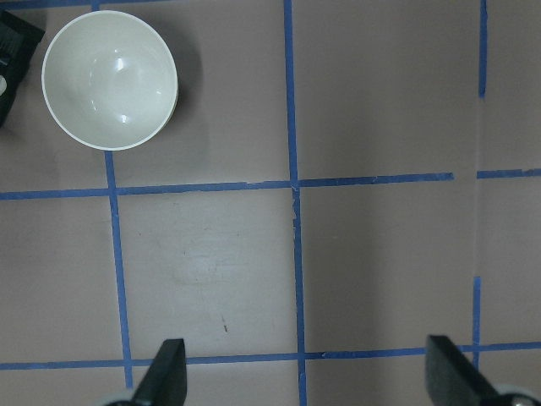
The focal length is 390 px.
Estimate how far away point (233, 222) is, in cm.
52.3
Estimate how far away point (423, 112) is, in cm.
50.3
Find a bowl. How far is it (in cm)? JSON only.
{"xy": [110, 82], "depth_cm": 50.1}
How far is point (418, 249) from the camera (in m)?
0.526
